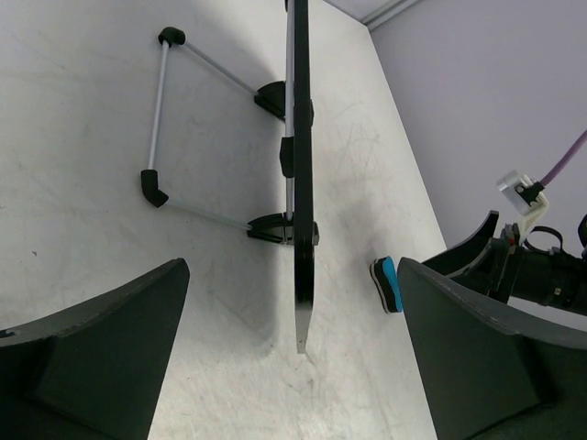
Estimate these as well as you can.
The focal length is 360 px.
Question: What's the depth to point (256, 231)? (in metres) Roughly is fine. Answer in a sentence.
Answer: Measured from the camera, point (256, 231) is 0.30 metres away.

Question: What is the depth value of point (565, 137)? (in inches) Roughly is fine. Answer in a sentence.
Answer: The camera is separated from point (565, 137) by 27 inches.

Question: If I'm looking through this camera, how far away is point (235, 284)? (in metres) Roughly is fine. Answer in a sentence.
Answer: The depth of point (235, 284) is 0.27 metres.

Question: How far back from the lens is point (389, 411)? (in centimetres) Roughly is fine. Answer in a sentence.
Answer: In this image, the depth of point (389, 411) is roughly 41 centimetres.

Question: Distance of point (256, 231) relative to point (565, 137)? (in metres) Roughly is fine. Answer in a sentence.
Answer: The distance from point (565, 137) to point (256, 231) is 0.71 metres.

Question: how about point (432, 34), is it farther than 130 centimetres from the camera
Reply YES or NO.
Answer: NO

